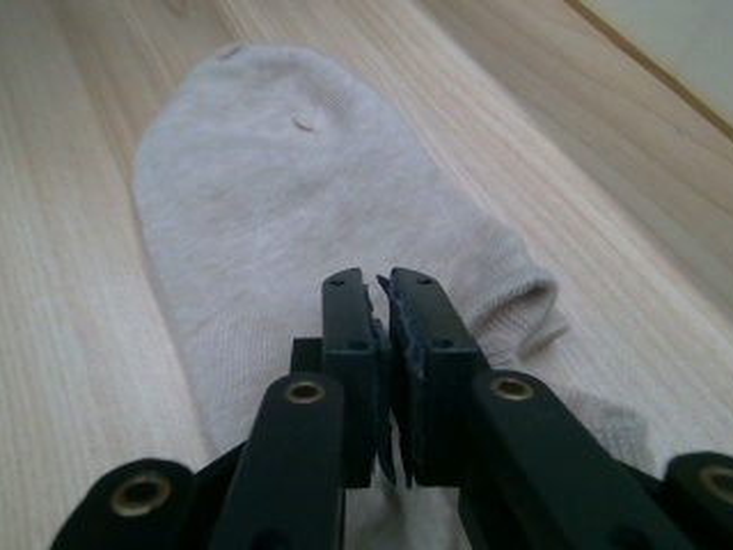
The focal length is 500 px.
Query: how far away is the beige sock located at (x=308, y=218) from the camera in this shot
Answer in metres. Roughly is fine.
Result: That's 0.12 metres.
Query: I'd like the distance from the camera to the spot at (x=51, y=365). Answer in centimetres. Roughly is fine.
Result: Its depth is about 12 centimetres.
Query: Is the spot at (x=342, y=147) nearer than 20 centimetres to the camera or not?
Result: yep
